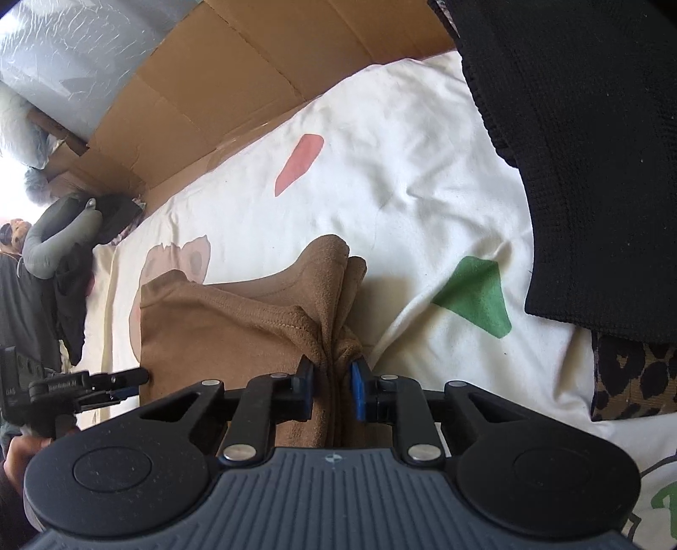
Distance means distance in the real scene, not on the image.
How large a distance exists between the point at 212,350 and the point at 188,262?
0.18 metres

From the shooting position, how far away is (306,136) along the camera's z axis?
1.044ft

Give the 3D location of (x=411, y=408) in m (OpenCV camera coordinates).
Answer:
(0.020, 0.032, 0.078)

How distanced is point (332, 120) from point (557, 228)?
259mm

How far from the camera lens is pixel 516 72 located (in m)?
0.10

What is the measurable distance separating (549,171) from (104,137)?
2.534ft

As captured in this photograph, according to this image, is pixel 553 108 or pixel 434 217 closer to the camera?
pixel 553 108

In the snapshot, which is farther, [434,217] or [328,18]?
[328,18]

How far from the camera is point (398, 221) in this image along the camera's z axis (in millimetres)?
209

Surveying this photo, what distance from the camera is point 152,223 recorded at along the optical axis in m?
0.50

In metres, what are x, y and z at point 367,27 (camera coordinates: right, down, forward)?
(0.037, -0.291, 0.264)

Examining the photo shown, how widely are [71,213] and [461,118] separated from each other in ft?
3.15

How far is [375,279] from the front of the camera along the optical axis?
0.20m

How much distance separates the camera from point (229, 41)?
0.30m

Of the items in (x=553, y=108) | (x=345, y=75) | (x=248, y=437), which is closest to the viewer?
(x=248, y=437)

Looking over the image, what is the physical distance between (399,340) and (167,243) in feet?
1.26

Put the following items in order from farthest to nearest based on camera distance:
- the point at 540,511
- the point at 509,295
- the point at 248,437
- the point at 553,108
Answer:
the point at 509,295 > the point at 553,108 > the point at 248,437 > the point at 540,511

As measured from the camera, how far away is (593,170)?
88 millimetres

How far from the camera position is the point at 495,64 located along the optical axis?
10.6 cm

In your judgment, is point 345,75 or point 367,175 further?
point 345,75

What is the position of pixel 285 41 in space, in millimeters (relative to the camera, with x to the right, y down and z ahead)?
(-60, -300, 296)

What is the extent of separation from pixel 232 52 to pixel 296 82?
0.10 meters

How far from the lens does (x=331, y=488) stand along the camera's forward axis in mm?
48
